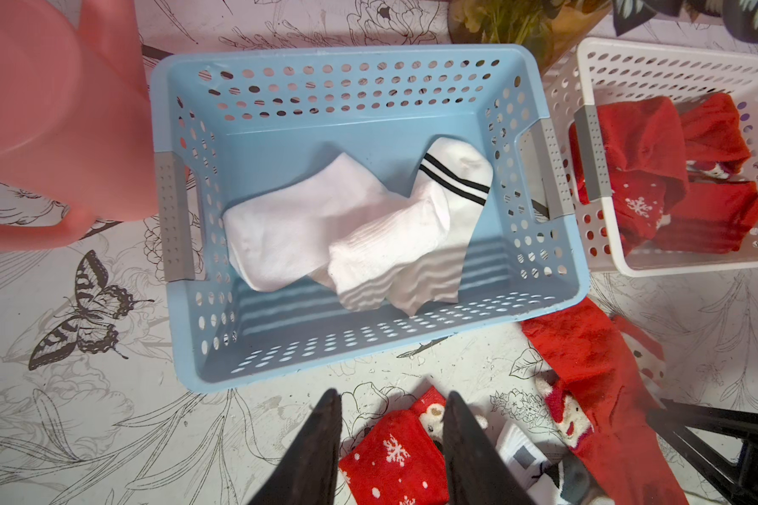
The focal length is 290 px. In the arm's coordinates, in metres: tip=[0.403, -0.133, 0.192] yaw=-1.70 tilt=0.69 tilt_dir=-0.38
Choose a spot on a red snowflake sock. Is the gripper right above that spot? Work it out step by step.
Red snowflake sock: at (393, 459)
Where the gripper would land: (365, 358)
Gap right in the picture ~ 0.031 m
Gap up in the picture ~ -0.086 m
Picture right, in the arm's axes = (cos(yaw), sin(yaw)) = (cos(-1.70), sin(-1.70)) = (-0.129, -0.992)
Picture up, in the arm's axes = (-sin(yaw), cos(yaw)) = (0.992, -0.129)
Move = gap right * picture right + gap up * picture up = 0.031 * (-0.129, -0.992) + (-0.086) * (0.992, -0.129) = (-0.089, -0.020) m
Goal = tip + move = (0.403, -0.133) + (-0.089, -0.020) = (0.314, -0.153) m
Length of the move = sqrt((-0.089)**2 + (-0.020)**2) = 0.091 m
Lined up (within 0.02 m)? 0.091 >= 0.02, so no
